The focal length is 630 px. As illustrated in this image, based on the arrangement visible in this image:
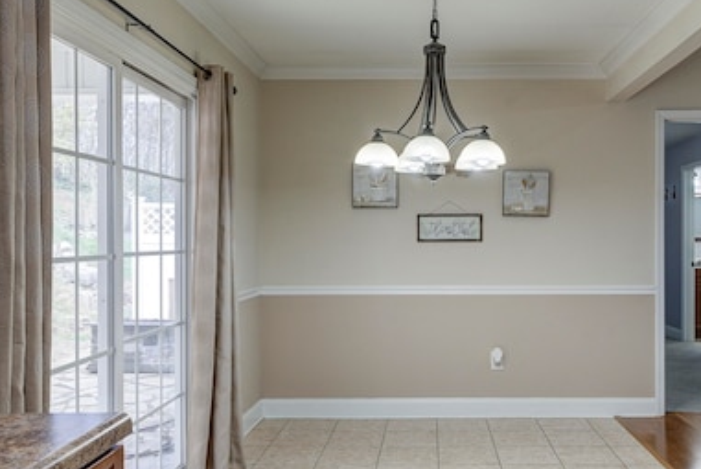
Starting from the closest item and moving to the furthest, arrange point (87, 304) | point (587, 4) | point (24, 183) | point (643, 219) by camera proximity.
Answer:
point (24, 183)
point (87, 304)
point (587, 4)
point (643, 219)

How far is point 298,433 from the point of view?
13.7 feet

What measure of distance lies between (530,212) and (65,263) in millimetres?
3092

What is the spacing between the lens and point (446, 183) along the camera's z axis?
4.46 m

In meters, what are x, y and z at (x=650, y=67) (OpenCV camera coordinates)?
(1.73, -0.96, 3.48)

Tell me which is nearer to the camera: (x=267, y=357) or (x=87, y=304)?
(x=87, y=304)

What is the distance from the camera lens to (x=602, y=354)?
14.2ft

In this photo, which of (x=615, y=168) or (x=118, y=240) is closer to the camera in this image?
(x=118, y=240)

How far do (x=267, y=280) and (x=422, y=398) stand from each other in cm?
140

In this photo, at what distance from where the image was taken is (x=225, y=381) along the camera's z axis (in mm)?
3338

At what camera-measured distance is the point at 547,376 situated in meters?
4.37

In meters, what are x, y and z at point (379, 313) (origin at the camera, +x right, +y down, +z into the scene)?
(0.22, 0.57, 4.52)

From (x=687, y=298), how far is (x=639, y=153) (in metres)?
4.18

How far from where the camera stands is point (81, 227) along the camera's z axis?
2416 mm

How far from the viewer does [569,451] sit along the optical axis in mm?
3611

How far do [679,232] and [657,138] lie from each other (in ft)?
12.8

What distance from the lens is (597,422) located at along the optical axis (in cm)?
417

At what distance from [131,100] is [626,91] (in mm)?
3021

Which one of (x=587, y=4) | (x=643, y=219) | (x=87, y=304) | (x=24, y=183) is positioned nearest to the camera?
(x=24, y=183)

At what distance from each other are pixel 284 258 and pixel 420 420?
1.51m

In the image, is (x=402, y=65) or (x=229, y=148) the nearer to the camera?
(x=229, y=148)

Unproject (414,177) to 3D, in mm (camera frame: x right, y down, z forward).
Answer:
(467, -402, 4444)

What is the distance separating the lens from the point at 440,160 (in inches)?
108
